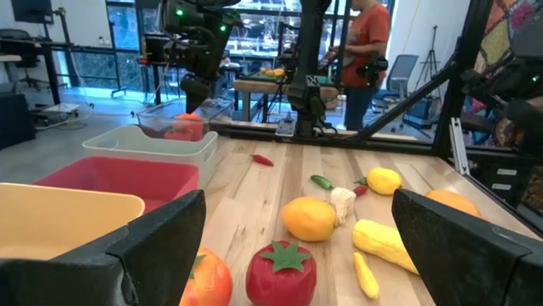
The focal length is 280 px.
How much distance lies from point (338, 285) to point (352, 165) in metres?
0.369

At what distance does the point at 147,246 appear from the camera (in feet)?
0.222

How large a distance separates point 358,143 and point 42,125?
4222 millimetres

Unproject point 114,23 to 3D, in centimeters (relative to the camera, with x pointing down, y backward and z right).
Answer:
(-196.0, -403.3, -236.1)

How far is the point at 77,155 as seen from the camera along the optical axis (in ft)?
8.980

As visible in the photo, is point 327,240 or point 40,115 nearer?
point 327,240

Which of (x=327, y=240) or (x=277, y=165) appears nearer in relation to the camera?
(x=327, y=240)

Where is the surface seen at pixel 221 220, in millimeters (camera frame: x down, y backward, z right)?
(95, -404, -77)

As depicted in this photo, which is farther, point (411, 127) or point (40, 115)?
point (411, 127)

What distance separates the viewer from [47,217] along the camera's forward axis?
0.308 m

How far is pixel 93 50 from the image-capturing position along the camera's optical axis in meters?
4.224

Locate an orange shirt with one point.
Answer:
(372,31)

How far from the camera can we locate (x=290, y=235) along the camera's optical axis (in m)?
0.381

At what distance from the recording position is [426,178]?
58.7 cm

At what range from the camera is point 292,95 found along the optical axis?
2.341 feet

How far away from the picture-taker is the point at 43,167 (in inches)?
95.86

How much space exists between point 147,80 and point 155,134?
436.9 cm

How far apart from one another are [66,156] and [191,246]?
3281 mm
